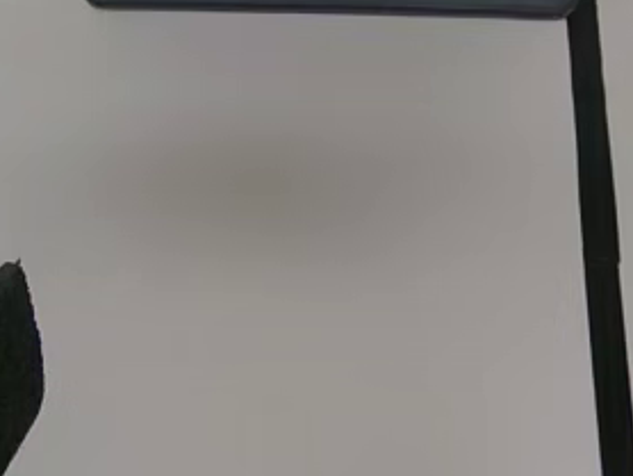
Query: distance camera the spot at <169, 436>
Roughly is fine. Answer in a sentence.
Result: Seen from the camera, the spot at <169, 436> lies at a depth of 17 inches.
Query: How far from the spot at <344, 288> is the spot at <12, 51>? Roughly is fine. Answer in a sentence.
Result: As the crow flies, the spot at <12, 51> to the spot at <344, 288> is 10 inches.
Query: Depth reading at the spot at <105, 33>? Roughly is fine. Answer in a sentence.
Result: The spot at <105, 33> lies at roughly 22 inches from the camera.
